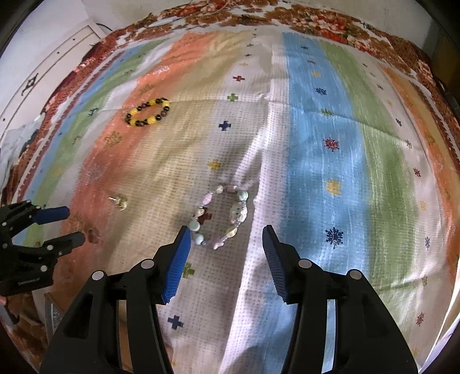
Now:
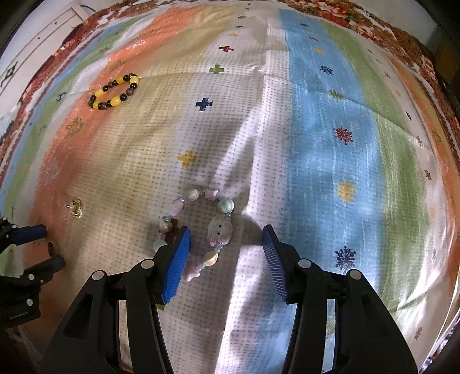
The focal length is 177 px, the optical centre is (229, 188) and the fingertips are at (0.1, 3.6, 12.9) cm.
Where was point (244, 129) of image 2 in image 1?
[254, 143]
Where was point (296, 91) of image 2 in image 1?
[293, 112]
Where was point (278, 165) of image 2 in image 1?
[279, 169]
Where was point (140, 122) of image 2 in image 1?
[175, 138]
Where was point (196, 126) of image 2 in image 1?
[219, 142]
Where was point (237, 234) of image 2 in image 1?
[250, 215]
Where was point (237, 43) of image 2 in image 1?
[247, 73]
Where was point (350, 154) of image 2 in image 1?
[336, 158]
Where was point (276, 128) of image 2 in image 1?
[278, 142]
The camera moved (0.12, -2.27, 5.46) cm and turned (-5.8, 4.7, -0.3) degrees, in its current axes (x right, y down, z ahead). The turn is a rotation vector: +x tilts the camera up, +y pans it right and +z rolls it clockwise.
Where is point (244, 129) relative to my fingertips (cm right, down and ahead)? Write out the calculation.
In image 1: (254, 143)
Lens distortion: small
Without the rotation = (254, 143) rotated by (5.8, -4.7, 0.3) degrees = (240, 124)
Parallax in y = 124 − 129 = -5 px, too small to triangulate
Estimated depth ≈ 14.4 cm
Right of the camera ≈ 1.3 cm
Down from the camera ≈ -5.0 cm
Offset = (right, down, depth) − fingertips = (1.3, -5.0, 14.4) − (0.1, 3.6, 12.9) = (1.2, -8.6, 1.5) cm
Would closing now pinch that exact spot? no
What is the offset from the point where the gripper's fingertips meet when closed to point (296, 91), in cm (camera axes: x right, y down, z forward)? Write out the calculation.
In image 1: (293, 112)
Lens distortion: large, but it has little effect on this depth
Without the rotation = (293, 112) rotated by (5.8, -4.7, 0.3) degrees = (280, 92)
Parallax in x = 280 − 296 = -16 px
Pixels from centre = 280 − 229 = 51 px
Depth = (focal length × move right − pixels from centre × move ahead) ÷ parallax = (177 × 0.12 − 51 × 5.46) ÷ (-16) = (21.24 − 278.46) ÷ (-16) = -257.22 ÷ (-16) = 16.1 cm
Right of the camera ≈ 7.3 cm
Down from the camera ≈ -10.6 cm
Offset = (right, down, depth) − fingertips = (7.3, -10.6, 16.1) − (0.1, 3.6, 12.9) = (7.2, -14.2, 3.2) cm
Would closing now pinch that exact spot? no
